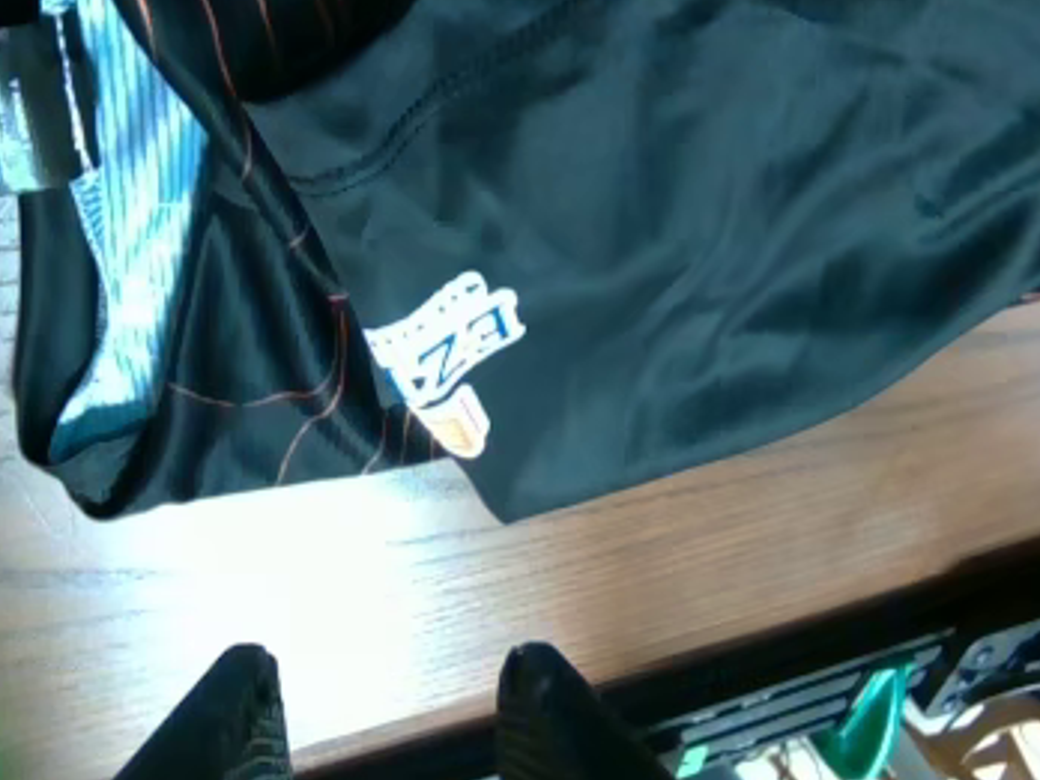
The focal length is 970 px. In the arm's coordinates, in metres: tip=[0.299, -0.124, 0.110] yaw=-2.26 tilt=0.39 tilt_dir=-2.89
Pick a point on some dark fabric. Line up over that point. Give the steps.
Dark fabric: at (282, 4)
Where the gripper would land: (187, 140)
Gap right in the picture ~ 0.019 m
Gap up in the picture ~ 0.025 m
Picture right, in the arm's axes = (cos(yaw), sin(yaw)) = (cos(-2.26), sin(-2.26)) = (-0.636, -0.772)
Picture up, in the arm's axes = (-sin(yaw), cos(yaw)) = (0.772, -0.636)
Move = gap right * picture right + gap up * picture up = 0.019 * (-0.636, -0.772) + 0.025 * (0.772, -0.636) = (0.007, -0.031) m
Goal = tip + move = (0.299, -0.124) + (0.007, -0.031) = (0.306, -0.155) m
Distance to move = sqrt(0.007**2 + (-0.031)**2) = 0.032 m
Already lined up (within 0.02 m)? 0.032 >= 0.02, so no
